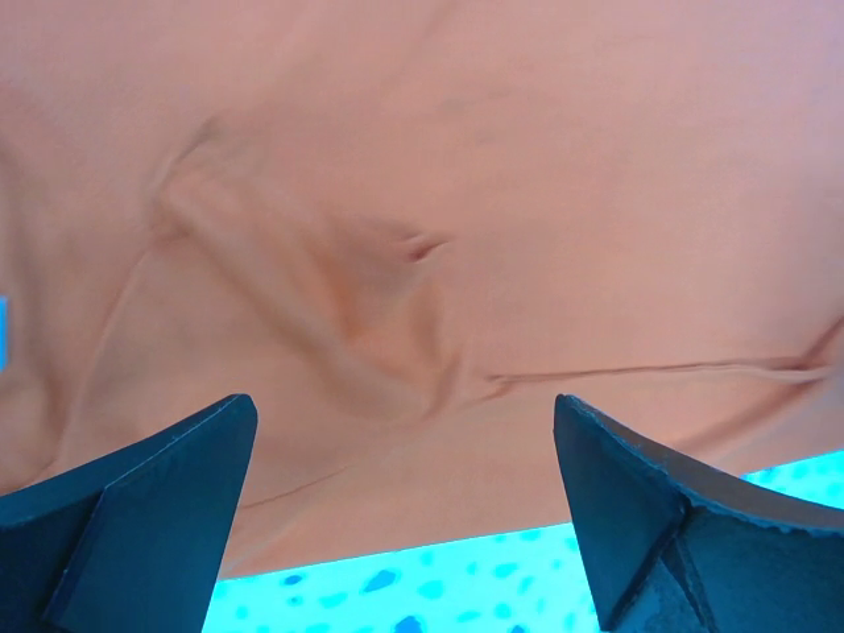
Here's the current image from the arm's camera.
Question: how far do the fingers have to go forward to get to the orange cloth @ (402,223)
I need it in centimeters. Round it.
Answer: Approximately 11cm.

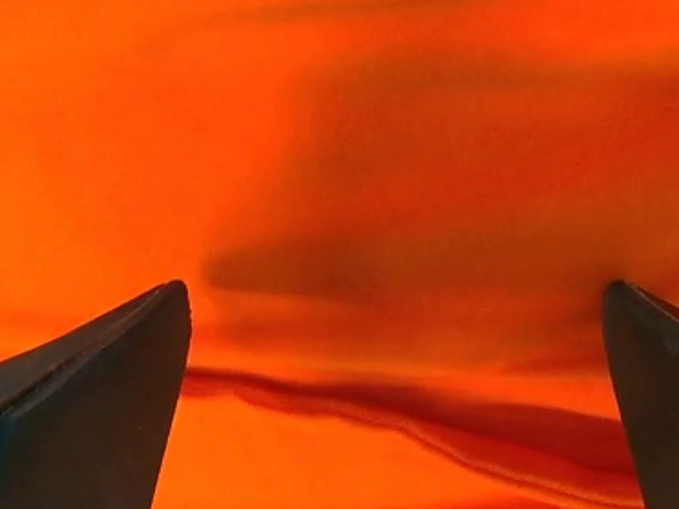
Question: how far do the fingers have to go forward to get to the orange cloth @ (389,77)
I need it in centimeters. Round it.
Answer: Approximately 2cm.

